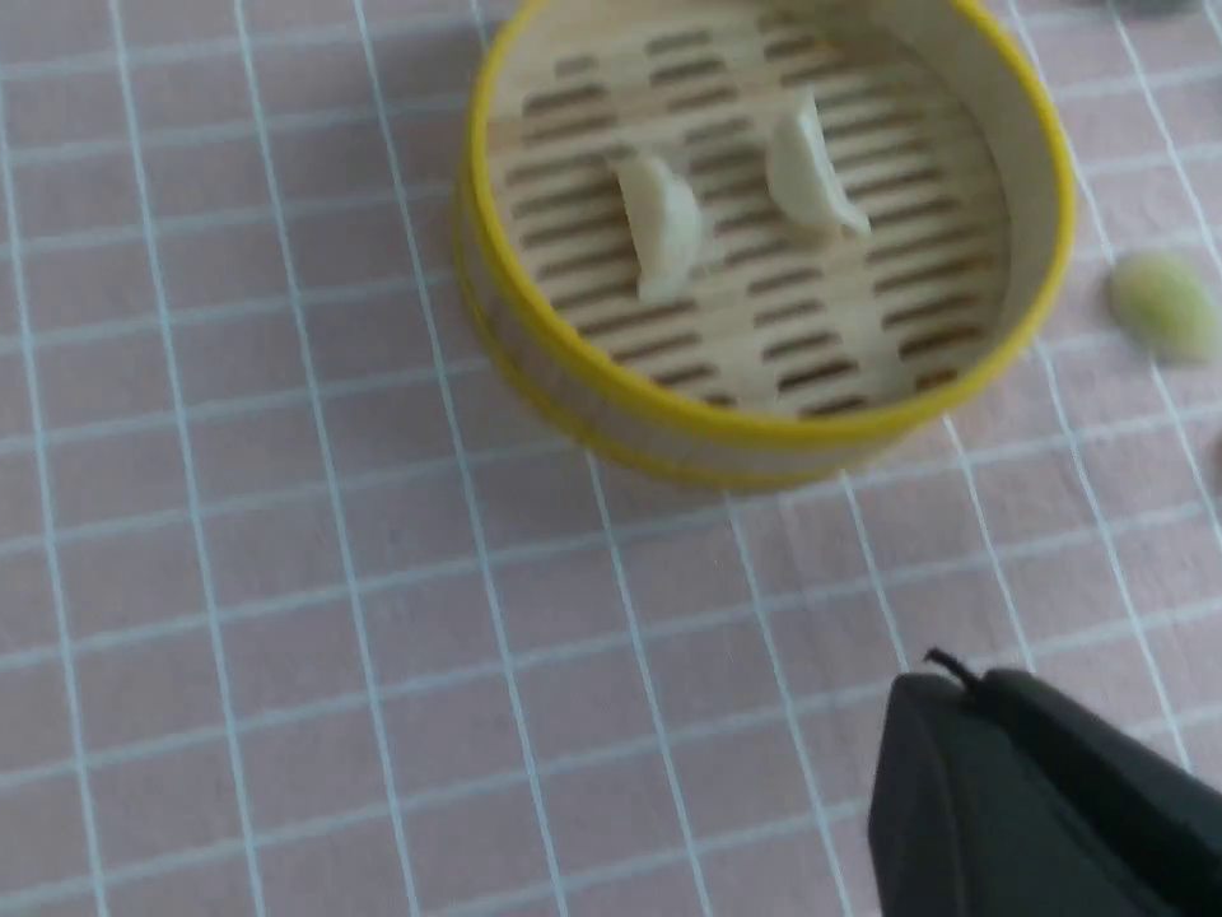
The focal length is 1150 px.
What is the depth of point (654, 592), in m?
0.435
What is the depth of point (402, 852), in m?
0.392
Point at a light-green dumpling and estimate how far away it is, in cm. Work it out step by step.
Position in the image: (1167, 313)
Edges: (1120, 259), (1215, 355)
Size in pixels = √((1215 - 1120)² + (355 - 259)²) = 135 px
Actual size ≈ 5.8 cm
Depth = focal length · actual size / size in pixels = 1150 · 5.8 / 135 = 49.4 cm
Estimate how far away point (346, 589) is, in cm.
41.8
